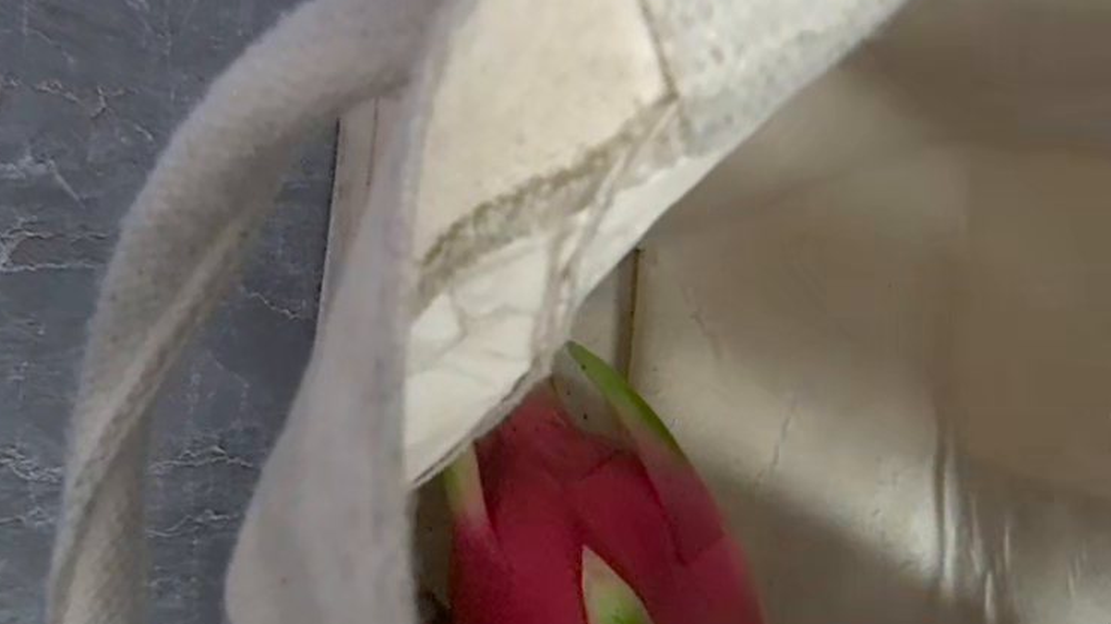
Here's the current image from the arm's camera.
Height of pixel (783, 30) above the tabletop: 10.4 inches
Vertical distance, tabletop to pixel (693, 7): 10.3 inches
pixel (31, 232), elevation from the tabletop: 0.0 inches
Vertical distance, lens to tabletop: 13.0 inches
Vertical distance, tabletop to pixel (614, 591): 3.5 inches
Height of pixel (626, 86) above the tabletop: 10.2 inches
